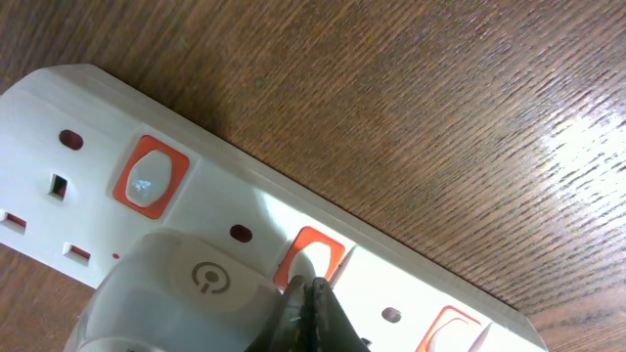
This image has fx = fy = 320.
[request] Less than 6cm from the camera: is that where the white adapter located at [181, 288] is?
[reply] no
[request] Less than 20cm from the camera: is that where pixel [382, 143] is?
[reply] yes
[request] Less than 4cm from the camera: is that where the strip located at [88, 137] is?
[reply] no
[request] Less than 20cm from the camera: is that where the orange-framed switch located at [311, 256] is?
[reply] yes
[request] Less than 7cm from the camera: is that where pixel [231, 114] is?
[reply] no
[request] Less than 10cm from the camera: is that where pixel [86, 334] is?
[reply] yes
